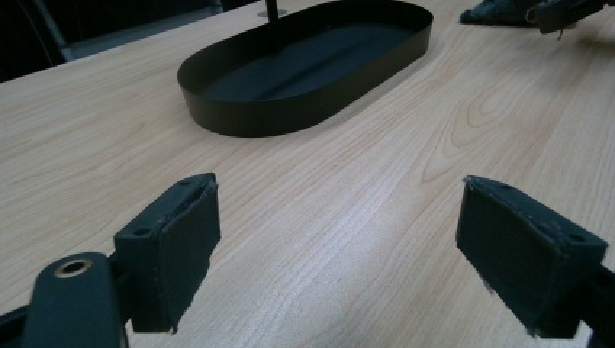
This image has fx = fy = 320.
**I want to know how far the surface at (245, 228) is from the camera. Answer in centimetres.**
17.5 centimetres

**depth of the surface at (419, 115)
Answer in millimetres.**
248 millimetres

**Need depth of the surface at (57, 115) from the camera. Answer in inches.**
11.6 inches

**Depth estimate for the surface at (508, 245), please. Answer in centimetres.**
7.3 centimetres

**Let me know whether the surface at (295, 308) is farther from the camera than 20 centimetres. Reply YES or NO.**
NO

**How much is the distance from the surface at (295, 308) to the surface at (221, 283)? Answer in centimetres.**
3.8 centimetres

